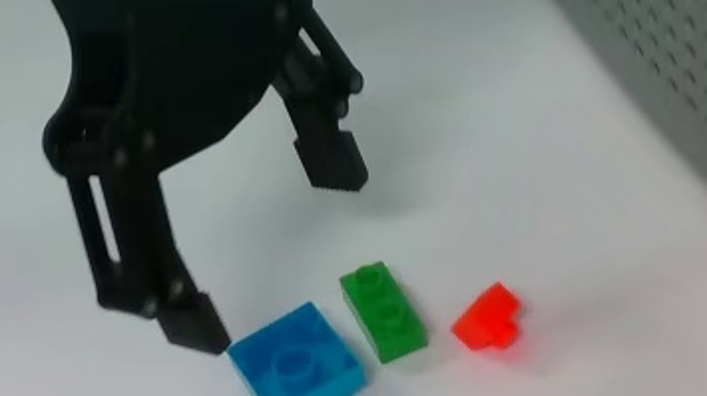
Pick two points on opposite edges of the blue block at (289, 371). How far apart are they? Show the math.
Real span ~ 3.1 cm
Endpoints: (256, 393), (341, 338)
Apparent span = sqrt((341 - 256)**2 + (393 - 338)**2) = 101 px
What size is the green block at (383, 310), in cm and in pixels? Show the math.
Real span ~ 3.1 cm
Endpoints: (360, 268), (407, 353)
Apparent span = sqrt((407 - 360)**2 + (353 - 268)**2) = 97 px
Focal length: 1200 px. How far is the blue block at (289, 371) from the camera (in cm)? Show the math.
Distance from the camera = focal length * real span / apparent span = 1200 * 3.1 / 101 = 36.8 cm
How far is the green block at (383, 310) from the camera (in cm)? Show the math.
Distance from the camera = focal length * real span / apparent span = 1200 * 3.1 / 97 = 38.4 cm
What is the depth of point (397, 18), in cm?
49.7
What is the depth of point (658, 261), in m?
0.37
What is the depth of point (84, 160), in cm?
31.6
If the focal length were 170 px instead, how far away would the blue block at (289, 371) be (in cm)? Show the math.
Distance from the camera = focal length * real span / apparent span = 170 * 3.1 / 101 = 5.2 cm
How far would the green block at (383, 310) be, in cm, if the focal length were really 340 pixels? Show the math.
Distance from the camera = focal length * real span / apparent span = 340 * 3.1 / 97 = 10.9 cm
